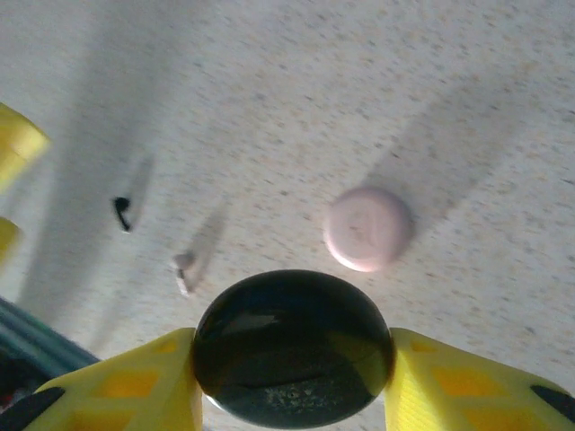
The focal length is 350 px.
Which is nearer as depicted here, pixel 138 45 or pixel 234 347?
pixel 234 347

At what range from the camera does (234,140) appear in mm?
268

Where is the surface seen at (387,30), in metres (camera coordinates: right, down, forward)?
(0.061, -0.116, 0.215)

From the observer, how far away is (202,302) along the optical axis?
0.908 ft

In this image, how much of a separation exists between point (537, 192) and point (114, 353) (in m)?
0.353

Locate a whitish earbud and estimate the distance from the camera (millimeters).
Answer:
(184, 269), 279 millimeters

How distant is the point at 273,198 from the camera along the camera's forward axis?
24.9 centimetres

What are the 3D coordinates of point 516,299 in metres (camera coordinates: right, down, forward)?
(0.117, 0.041, 0.179)

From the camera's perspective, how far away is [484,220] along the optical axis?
0.187 metres

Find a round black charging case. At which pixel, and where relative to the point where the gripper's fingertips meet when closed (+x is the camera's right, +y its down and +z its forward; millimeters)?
[292, 346], offset (-1, -8, -20)

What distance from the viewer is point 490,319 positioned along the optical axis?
184mm

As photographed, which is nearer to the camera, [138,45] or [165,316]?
[165,316]

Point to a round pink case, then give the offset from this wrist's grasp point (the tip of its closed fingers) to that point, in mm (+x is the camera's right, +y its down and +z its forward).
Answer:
[368,227], offset (43, -30, 103)

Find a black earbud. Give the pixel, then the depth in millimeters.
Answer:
(121,213), 323 millimeters

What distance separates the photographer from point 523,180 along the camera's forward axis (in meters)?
0.179

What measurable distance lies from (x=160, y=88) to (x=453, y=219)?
26.1 centimetres

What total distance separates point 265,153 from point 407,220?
0.112 m

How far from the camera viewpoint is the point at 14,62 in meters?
0.431

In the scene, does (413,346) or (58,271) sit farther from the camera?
(58,271)

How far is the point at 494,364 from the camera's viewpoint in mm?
70
